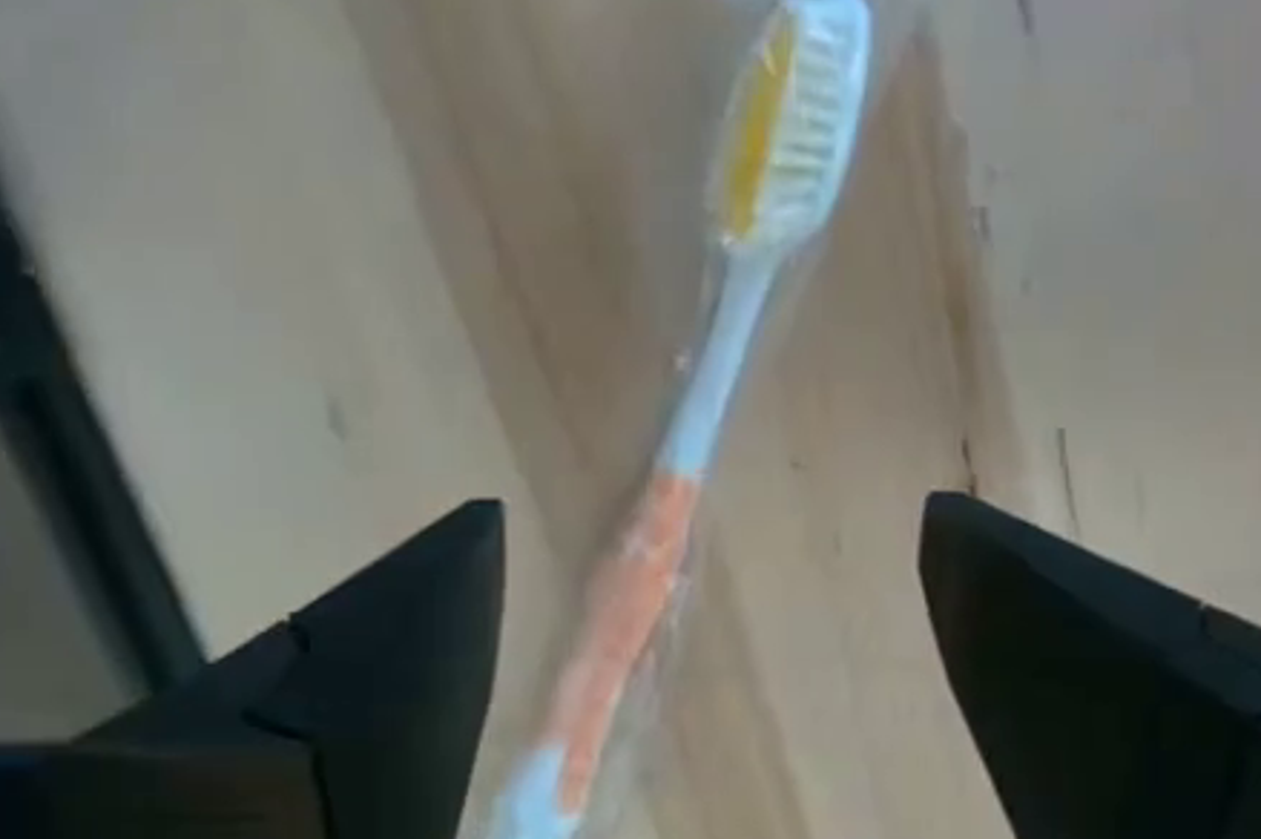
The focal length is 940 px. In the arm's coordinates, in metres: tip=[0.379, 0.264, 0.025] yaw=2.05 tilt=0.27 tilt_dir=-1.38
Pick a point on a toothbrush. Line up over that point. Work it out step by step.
Toothbrush: pixel (794, 119)
Going straight down, the gripper lands at: (764, 467)
Gap right in the image ≈ 0.003 m
Gap up in the image ≈ 0.048 m
Image right, in the arm's axes = (cos(yaw), sin(yaw)) = (cos(2.05), sin(2.05)) = (-0.461, 0.887)
Image up, in the arm's axes = (-sin(yaw), cos(yaw)) = (-0.887, -0.461)
Move = gap right * image right + gap up * image up = 0.003 * (-0.461, 0.887) + 0.048 * (-0.887, -0.461) = (-0.044, -0.019) m
New position = tip + move = (0.379, 0.264) + (-0.044, -0.019) = (0.335, 0.245) m
Distance to move = sqrt((-0.044)^2 + (-0.019)^2) = 0.048 m
Lined up to begin with (within 0.02 m)? 0.048 >= 0.02, so no
